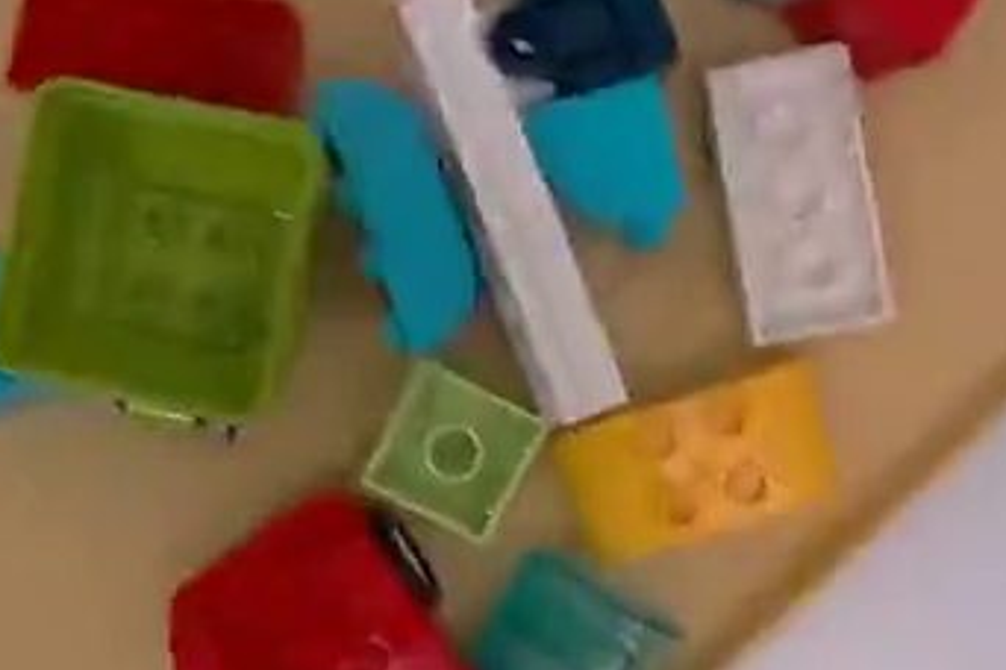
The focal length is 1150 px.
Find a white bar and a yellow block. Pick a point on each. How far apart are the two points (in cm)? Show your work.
White bar: pixel (516, 201), depth ≈ 24.0 cm
Yellow block: pixel (704, 468), depth ≈ 26.0 cm
Gap across the image ≈ 7.1 cm
Depth gap = 26.0 - 24.0 = 2.0 cm
Straight-line distance = √(gap across the image² + depth gap²) = √(7.1² + 2.0²) = 7.4 cm
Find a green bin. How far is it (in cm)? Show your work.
Location: (154, 245)
Edges: (130, 402), (184, 98)
Span in pixels = √((184 - 130)² + (402 - 98)²) = 309 px
Physical span ≈ 6.6 cm
Depth = focal length × physical span / span in pixels = 1150 × 6.6 / 309 = 24.6 cm
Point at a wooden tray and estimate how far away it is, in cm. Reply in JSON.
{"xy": [33, 612], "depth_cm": 29.6}
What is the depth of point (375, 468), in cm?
26.5
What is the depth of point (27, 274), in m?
0.25
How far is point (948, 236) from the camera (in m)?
0.27
